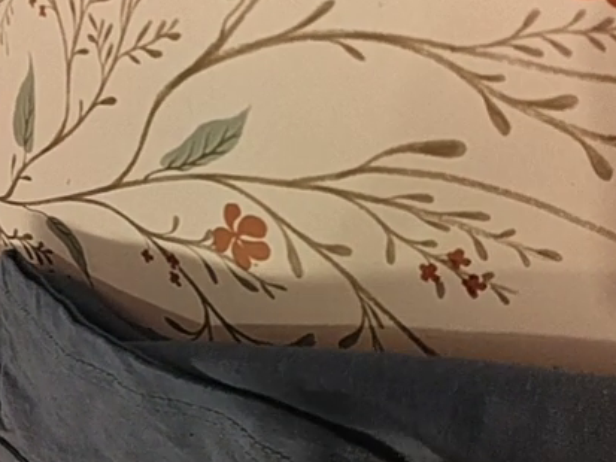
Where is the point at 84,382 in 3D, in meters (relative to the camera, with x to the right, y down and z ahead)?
(-0.072, 0.049, 0.148)

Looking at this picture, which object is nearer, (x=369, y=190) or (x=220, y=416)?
(x=369, y=190)

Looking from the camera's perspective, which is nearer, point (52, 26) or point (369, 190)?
point (369, 190)

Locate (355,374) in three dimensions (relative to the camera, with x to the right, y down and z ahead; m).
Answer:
(0.010, 0.029, 0.098)

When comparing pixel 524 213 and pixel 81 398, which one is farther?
pixel 81 398

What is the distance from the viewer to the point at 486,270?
8.7 cm

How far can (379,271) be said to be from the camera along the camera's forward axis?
0.10m

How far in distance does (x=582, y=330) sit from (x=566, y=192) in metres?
0.03

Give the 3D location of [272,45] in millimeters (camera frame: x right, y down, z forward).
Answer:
(-7, -35, 93)

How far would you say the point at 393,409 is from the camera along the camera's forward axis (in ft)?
0.31

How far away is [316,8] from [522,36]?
1.44 inches

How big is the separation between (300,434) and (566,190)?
7.6 cm

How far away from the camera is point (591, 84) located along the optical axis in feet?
0.22

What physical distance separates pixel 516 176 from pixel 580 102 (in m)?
0.02

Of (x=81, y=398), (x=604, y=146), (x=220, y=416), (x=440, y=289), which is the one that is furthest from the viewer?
(x=81, y=398)

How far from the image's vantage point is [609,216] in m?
0.07

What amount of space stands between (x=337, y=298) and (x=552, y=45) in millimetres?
64

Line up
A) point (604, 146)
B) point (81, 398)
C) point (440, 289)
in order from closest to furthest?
point (604, 146)
point (440, 289)
point (81, 398)

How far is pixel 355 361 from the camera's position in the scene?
0.10 metres

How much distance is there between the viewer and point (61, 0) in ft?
0.39

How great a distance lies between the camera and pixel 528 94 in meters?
0.07

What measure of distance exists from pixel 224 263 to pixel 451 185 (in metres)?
0.06

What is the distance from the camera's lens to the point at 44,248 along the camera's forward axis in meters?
0.16
